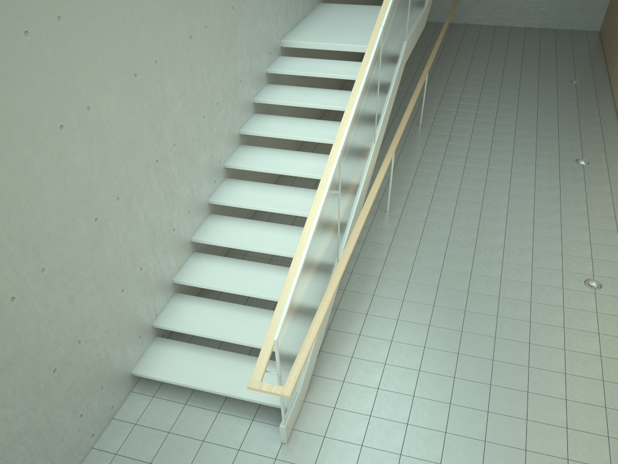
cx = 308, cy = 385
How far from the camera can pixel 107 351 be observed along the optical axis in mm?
4234

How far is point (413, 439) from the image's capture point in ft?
14.0

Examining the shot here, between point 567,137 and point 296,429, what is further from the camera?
point 567,137

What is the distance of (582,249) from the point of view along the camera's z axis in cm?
597

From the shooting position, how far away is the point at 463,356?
490 cm

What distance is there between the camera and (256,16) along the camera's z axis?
5.58 m

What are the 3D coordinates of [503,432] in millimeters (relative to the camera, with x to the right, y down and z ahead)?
(1627, 396, 4299)

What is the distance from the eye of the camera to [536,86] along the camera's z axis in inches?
366

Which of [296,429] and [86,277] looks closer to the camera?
[86,277]

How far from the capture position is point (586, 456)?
163 inches

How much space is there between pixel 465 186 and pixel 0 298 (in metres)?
6.01

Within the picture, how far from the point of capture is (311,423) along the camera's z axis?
4410 mm

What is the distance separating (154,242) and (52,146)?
1.37 metres

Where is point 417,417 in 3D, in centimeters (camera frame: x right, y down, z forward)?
(93, 28, 442)

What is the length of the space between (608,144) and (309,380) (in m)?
6.54

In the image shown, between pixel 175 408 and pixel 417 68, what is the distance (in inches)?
357

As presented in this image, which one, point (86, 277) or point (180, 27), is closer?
point (86, 277)

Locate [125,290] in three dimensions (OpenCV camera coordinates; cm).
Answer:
(-154, -80, 430)

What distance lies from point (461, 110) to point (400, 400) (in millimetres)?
6537

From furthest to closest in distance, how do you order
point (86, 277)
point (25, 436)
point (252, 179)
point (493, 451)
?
1. point (252, 179)
2. point (493, 451)
3. point (86, 277)
4. point (25, 436)

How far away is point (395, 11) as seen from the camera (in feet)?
16.5

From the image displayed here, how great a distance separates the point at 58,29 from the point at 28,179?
0.92 m

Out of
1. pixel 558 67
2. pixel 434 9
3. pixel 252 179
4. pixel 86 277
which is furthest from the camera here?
pixel 434 9
